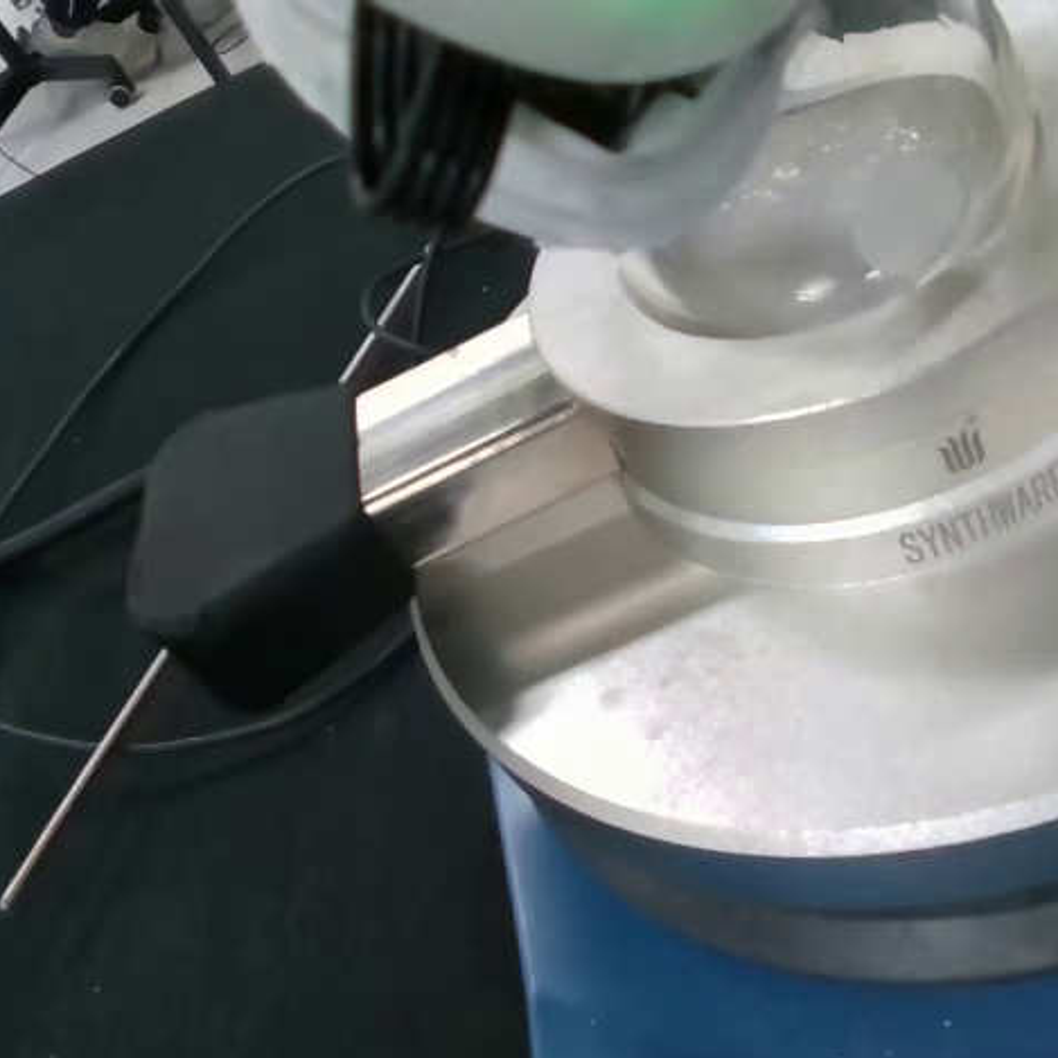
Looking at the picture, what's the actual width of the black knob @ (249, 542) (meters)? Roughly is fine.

0.03 m

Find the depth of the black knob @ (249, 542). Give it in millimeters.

166 mm

